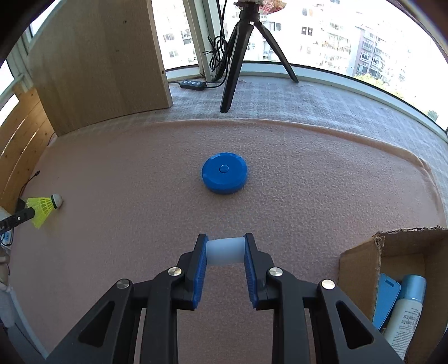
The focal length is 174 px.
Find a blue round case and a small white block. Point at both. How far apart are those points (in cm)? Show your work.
Blue round case: at (225, 176), depth ≈ 18.0 cm
Small white block: at (225, 250), depth ≈ 11.2 cm
Gap across the image ≈ 5.6 cm
Depth gap = 18.0 - 11.2 = 6.8 cm
Total distance = √(gap across the image² + depth gap²) = √(5.6² + 6.8²) = 8.8 cm
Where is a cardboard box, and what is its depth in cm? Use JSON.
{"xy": [361, 258], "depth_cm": 9.3}
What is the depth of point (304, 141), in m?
0.207
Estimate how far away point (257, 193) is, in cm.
18.0
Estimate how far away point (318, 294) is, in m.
0.061
